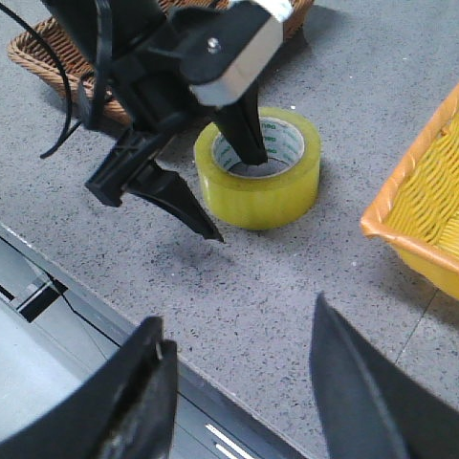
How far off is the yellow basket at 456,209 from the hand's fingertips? 321 mm.
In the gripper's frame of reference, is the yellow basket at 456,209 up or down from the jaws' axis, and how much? 56 mm down.
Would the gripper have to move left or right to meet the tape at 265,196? Right.
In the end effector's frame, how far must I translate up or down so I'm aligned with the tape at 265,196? 45 mm down.
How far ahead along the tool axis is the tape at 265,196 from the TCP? 261 mm.
